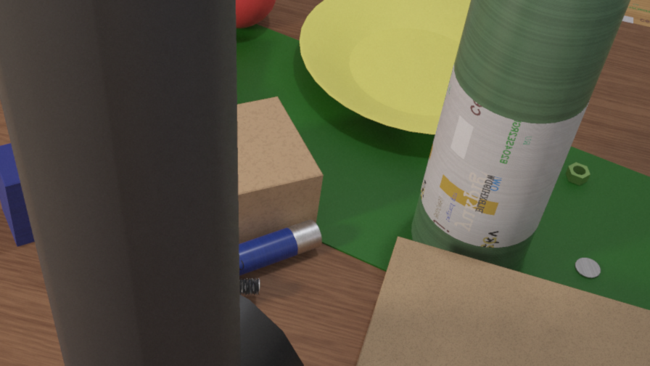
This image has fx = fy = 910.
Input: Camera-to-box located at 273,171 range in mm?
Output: About 633 mm from the camera.
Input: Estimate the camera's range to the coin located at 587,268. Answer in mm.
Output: The coin located at 587,268 sits about 677 mm away.
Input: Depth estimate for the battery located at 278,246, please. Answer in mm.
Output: Depth: 638 mm.
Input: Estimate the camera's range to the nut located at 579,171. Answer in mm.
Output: Close to 750 mm.
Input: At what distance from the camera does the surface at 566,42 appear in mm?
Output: It's about 506 mm away.
